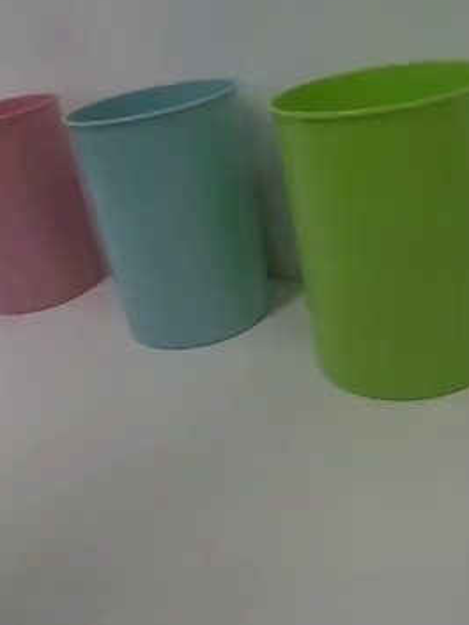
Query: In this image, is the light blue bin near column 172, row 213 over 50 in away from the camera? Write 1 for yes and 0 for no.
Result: 0
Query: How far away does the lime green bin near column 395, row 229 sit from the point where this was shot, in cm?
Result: Roughly 46.4 cm.
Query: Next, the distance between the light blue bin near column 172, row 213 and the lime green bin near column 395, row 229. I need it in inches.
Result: Looks like 8.4 in.
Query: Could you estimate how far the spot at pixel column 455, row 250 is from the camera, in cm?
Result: The depth is 47.8 cm.
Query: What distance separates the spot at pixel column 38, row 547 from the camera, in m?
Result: The spot at pixel column 38, row 547 sits about 0.458 m away.
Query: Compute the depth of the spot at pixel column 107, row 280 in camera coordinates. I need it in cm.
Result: Around 85.1 cm.
